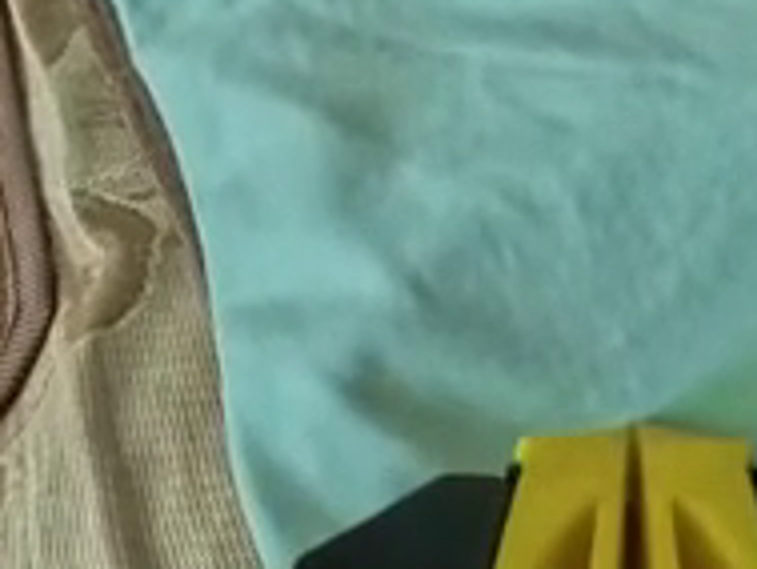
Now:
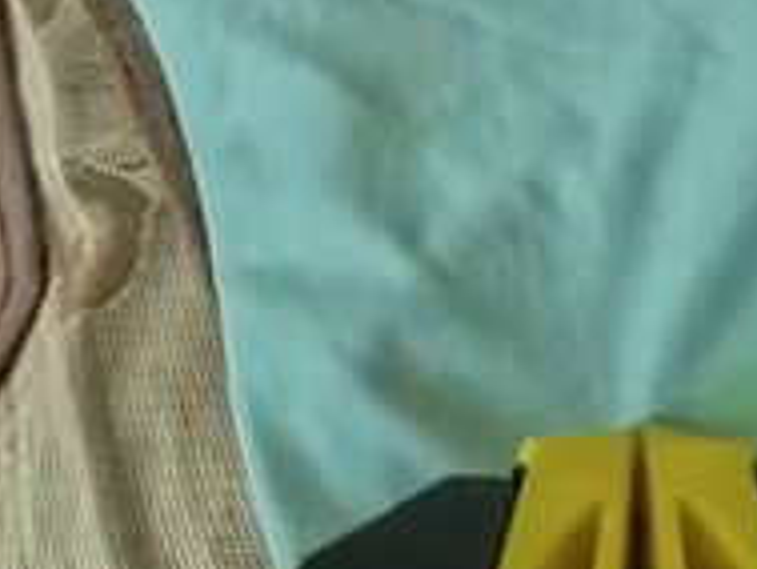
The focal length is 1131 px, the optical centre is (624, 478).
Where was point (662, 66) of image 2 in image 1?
[655, 79]
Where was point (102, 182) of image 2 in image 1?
[111, 211]
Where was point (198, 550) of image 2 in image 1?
[199, 557]
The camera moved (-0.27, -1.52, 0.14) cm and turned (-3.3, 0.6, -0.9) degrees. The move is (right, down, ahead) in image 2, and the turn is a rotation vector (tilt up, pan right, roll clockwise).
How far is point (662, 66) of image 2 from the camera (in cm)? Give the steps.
Match in image 1: (655, 79)
Lens distortion: too large to triangulate
Estimated depth: about 27.6 cm
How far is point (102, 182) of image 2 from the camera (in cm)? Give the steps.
Match in image 1: (111, 211)
Lens distortion: too large to triangulate
Estimated depth: about 35.3 cm
